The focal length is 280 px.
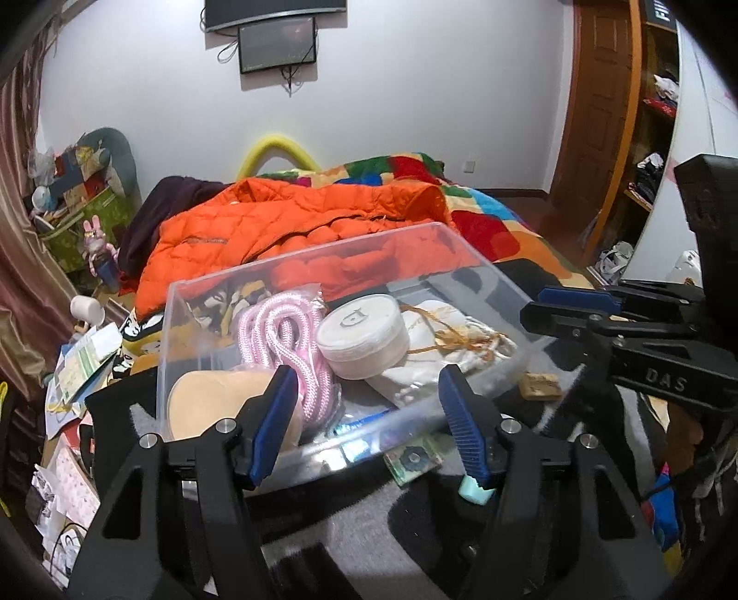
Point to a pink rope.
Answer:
[286,333]

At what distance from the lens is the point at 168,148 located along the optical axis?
3.729 feet

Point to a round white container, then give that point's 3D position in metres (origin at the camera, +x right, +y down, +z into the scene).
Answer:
[365, 335], at (-0.003, 0.023, 0.177)

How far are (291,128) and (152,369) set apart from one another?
154.4 cm

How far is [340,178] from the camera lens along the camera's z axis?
0.775 meters

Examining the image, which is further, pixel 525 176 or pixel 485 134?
pixel 525 176

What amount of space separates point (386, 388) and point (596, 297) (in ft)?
0.500

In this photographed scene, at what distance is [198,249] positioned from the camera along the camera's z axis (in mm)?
440

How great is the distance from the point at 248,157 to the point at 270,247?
1293mm

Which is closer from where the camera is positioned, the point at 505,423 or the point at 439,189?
the point at 505,423

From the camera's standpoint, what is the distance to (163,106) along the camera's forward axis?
0.960 m

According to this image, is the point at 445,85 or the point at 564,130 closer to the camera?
the point at 445,85

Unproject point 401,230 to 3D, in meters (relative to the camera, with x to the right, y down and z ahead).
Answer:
(0.029, -0.062, 0.253)

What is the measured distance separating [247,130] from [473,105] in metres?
1.418

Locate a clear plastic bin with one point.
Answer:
(295, 286)

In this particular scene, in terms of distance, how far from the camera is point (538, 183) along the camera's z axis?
2.046 meters

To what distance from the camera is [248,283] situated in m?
0.217

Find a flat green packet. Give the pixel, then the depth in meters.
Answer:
(413, 459), 0.161 meters

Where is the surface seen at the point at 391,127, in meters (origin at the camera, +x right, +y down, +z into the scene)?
(0.131, -1.027, 1.487)

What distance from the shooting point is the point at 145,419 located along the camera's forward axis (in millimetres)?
165

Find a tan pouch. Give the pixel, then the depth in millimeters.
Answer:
(217,402), 114 millimeters

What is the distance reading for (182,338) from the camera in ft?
0.587
